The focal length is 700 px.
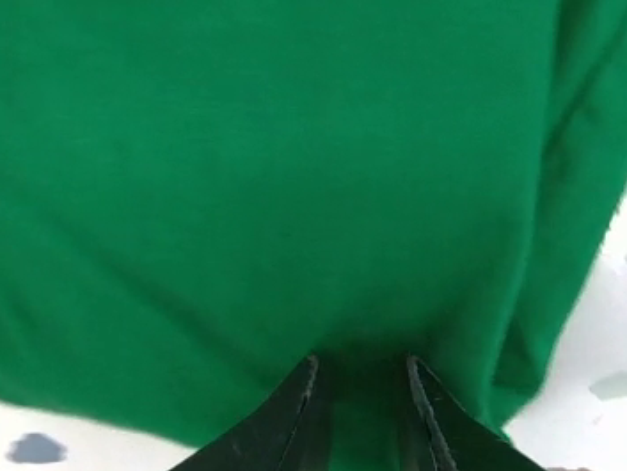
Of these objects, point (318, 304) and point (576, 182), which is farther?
point (318, 304)

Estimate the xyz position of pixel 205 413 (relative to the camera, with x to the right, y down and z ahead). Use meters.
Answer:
(-0.028, 0.046, 0.179)

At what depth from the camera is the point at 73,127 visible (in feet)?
0.519

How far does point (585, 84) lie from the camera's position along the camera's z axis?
0.132 metres

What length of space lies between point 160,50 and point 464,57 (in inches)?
2.41

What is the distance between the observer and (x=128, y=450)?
203mm

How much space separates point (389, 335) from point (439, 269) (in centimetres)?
2.0

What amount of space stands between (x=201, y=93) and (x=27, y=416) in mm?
118

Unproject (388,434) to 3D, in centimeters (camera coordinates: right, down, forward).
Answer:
(1.8, 4.8, 16.5)

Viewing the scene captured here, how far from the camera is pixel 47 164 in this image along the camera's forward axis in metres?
0.162

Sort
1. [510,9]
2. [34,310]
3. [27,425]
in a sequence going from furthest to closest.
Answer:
[27,425] > [34,310] > [510,9]

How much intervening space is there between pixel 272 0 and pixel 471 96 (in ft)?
0.140

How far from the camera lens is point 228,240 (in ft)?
0.524

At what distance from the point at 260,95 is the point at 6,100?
0.188 ft

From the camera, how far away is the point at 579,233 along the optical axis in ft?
0.470

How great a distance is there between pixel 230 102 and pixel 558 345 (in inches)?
3.67

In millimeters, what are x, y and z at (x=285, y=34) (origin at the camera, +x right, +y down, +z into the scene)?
(-5, -39, 141)

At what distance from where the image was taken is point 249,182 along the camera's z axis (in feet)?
0.503

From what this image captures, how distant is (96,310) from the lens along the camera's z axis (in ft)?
0.570

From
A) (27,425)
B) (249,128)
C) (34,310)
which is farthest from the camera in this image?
(27,425)

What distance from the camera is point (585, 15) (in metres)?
0.127

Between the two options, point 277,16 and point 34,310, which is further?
point 34,310

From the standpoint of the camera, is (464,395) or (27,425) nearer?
(464,395)
